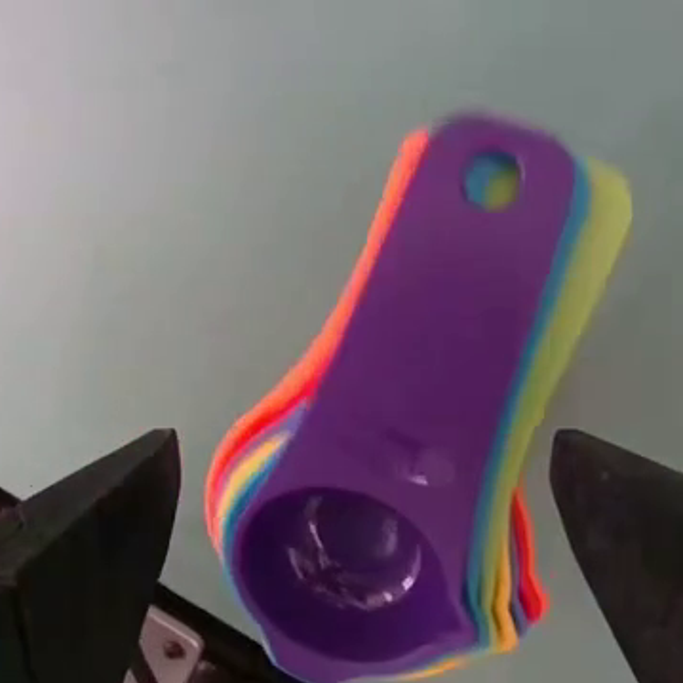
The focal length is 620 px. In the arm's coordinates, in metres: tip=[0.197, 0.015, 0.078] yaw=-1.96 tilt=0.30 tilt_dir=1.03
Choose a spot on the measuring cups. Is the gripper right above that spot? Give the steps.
Measuring cups: pixel (411, 411)
Where the gripper would land: (393, 405)
Error right in the picture ≈ 0.004 m
Error up in the picture ≈ 0.000 m
Picture right, in the arm's axes = (cos(yaw), sin(yaw)) = (cos(-1.96), sin(-1.96)) = (-0.379, -0.925)
Picture up, in the arm's axes = (-sin(yaw), cos(yaw)) = (0.925, -0.379)
Move = error right * picture right + error up * picture up = 0.004 * (-0.379, -0.925) + 0.000 * (0.925, -0.379) = (-0.002, -0.004) m
Goal = tip + move = (0.197, 0.015) + (-0.002, -0.004) = (0.195, 0.011) m
Distance to move = sqrt((-0.002)^2 + (-0.004)^2) = 0.004 m
Lined up (within 0.02 m)? 0.004 < 0.02, so yes
